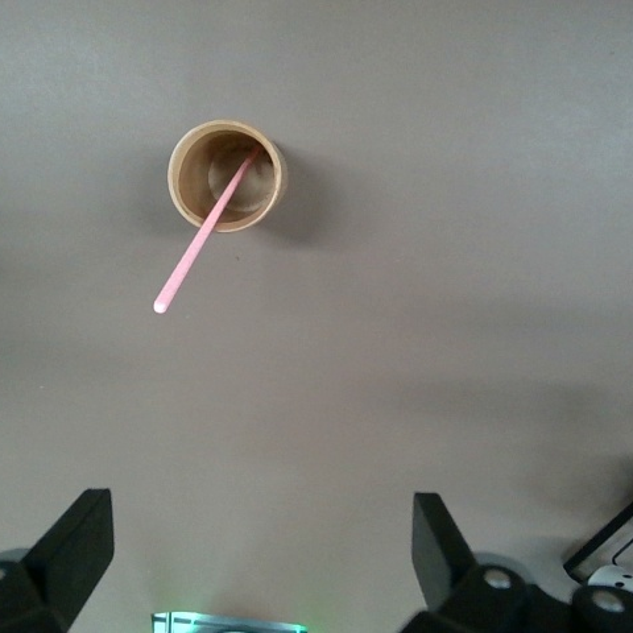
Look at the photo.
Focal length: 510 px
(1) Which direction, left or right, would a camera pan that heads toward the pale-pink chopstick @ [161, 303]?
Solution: Left
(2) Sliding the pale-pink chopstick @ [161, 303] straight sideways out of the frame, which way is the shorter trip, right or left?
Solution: Left
